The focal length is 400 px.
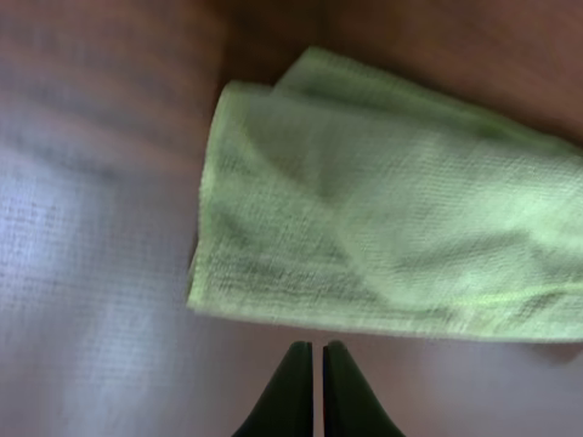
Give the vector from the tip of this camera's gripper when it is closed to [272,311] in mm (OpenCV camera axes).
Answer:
(-12, 9, 88)

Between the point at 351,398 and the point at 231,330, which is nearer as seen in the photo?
the point at 351,398

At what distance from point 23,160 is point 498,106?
18.5cm

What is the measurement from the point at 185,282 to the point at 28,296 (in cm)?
5.6

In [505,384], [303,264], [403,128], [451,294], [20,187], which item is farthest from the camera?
[505,384]

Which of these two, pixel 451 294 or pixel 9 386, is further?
pixel 451 294

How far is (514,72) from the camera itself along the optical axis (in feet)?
0.54

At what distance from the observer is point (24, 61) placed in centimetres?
11.9

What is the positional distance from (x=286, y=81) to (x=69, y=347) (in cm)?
13.5

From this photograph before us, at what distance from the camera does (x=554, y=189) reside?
6.90 inches

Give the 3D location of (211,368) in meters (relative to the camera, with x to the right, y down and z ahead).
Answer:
(-0.037, 0.071, 0.188)

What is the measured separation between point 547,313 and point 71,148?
25.1 centimetres

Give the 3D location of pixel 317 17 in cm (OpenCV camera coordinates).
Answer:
(0.9, -6.9, 13.5)

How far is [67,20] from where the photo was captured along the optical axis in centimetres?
11.8

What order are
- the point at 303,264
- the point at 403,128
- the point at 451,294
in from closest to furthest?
1. the point at 403,128
2. the point at 303,264
3. the point at 451,294

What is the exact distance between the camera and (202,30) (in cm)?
12.8

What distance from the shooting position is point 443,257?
0.598 ft

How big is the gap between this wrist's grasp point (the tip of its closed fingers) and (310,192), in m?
0.07

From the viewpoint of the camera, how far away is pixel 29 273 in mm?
146

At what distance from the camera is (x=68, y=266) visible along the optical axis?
14.9cm

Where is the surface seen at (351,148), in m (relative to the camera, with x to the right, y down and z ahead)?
(0.024, -0.027, 0.153)

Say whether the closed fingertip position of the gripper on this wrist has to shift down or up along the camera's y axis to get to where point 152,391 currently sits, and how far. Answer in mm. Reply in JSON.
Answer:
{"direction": "down", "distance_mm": 46}

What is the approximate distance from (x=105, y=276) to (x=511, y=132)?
18.4cm

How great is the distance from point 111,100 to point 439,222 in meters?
0.14

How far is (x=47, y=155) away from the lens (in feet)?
0.43

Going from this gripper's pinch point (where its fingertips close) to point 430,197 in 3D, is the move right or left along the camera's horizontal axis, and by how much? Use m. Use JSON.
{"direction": "right", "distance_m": 0.055}
